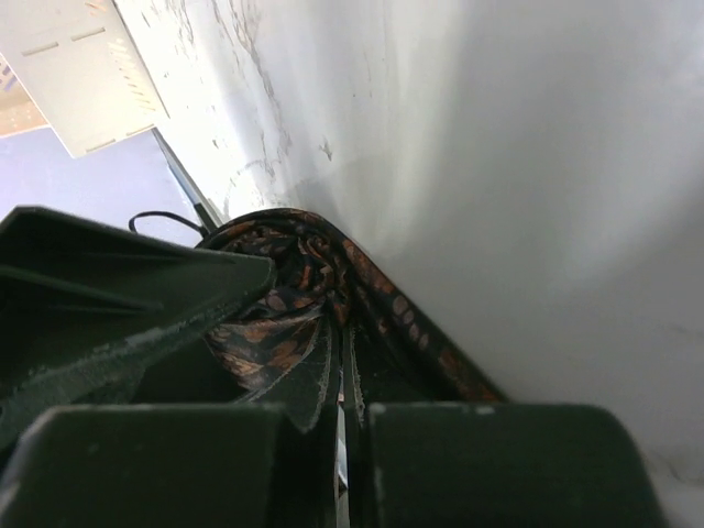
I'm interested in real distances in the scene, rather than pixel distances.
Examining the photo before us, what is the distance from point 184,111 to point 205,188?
13.6 centimetres

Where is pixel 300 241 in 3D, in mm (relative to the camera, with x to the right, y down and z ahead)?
(-17, -8, 146)

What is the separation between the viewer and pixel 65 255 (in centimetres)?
13.8

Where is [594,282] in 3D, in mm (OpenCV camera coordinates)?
(33, 2, 57)

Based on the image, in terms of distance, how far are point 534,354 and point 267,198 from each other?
0.152 meters

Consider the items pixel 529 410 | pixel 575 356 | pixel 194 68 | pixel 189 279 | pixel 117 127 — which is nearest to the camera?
pixel 529 410

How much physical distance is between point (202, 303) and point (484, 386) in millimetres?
82

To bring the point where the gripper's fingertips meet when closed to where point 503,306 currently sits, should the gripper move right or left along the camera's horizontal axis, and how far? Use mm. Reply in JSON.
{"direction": "right", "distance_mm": 30}

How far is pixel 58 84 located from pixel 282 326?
328mm

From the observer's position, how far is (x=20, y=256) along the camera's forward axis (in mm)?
130

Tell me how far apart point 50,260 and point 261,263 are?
67 mm

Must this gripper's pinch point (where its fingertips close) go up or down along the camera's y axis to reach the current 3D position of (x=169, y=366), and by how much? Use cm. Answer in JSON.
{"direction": "down", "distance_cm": 1.9}

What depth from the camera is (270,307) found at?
143mm

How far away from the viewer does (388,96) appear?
3.01 inches

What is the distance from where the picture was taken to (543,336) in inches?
2.83

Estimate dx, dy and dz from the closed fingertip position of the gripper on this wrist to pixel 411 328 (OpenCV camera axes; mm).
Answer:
(18, -4, -37)

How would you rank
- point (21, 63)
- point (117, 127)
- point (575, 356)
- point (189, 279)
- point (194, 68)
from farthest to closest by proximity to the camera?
point (117, 127) > point (21, 63) > point (194, 68) > point (189, 279) > point (575, 356)

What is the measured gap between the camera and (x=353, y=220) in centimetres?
12.2

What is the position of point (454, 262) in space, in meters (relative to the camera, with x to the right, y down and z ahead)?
(0.021, -0.001, 0.085)

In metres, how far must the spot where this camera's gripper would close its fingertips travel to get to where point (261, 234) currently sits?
0.044

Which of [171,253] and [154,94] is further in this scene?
[154,94]

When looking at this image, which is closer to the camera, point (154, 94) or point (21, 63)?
point (21, 63)

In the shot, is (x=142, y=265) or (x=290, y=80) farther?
(x=142, y=265)

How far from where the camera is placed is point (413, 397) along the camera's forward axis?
0.265 ft

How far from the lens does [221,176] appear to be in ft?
0.959

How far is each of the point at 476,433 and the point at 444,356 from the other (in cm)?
7.3

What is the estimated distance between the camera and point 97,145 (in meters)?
0.372
